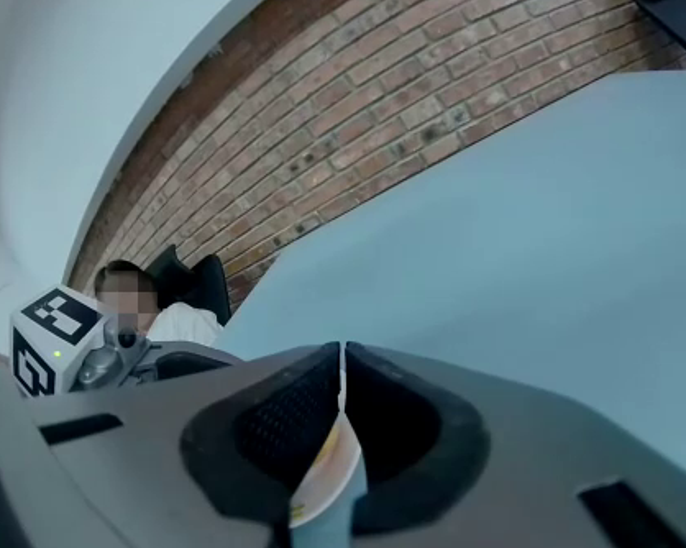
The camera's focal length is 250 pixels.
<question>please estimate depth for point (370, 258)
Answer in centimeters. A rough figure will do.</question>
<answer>43 cm</answer>
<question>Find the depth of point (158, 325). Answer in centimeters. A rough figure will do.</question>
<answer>72 cm</answer>
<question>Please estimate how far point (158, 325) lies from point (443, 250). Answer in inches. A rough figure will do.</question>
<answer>34 in</answer>
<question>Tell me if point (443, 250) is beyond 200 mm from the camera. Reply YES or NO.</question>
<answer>YES</answer>
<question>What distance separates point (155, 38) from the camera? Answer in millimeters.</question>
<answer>413 mm</answer>
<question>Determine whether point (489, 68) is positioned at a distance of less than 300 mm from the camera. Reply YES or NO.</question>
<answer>NO</answer>
